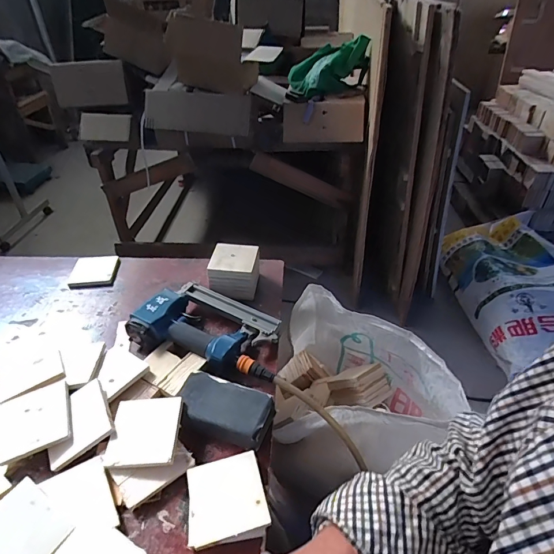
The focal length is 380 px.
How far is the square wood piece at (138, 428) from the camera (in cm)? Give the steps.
Endpoints: (105, 467), (181, 397)
True size ~ 14.1 cm
Size in the image = sqrt((181 - 105)**2 + (467 - 397)**2) = 103 px
Depth = focal length * true size / size in the image = 380 * 14.1 / 103 = 52.0 cm
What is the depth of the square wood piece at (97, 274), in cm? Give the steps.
Endpoints: (69, 274), (118, 270)
True size ~ 10.7 cm
Size in the image = sqrt((118 - 69)**2 + (274 - 270)**2) = 49 px
Depth = focal length * true size / size in the image = 380 * 10.7 / 49 = 83.0 cm
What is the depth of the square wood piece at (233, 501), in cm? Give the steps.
Endpoints: (187, 521), (267, 504)
True size ~ 10.1 cm
Size in the image = sqrt((267 - 187)**2 + (521 - 504)**2) = 82 px
Depth = focal length * true size / size in the image = 380 * 10.1 / 82 = 46.8 cm
